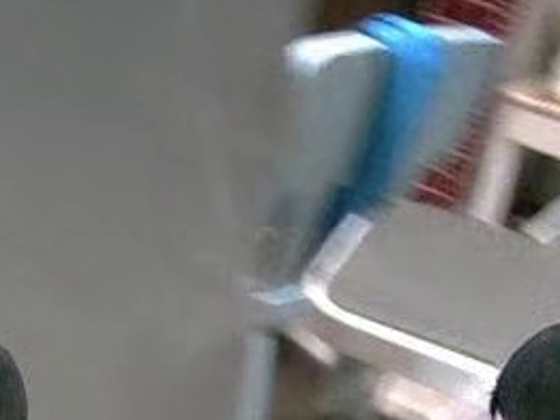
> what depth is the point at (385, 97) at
approx. 1053 millimeters
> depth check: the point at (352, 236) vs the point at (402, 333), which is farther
the point at (352, 236)
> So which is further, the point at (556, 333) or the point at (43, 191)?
the point at (43, 191)
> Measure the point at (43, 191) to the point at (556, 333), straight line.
approx. 325 millimeters
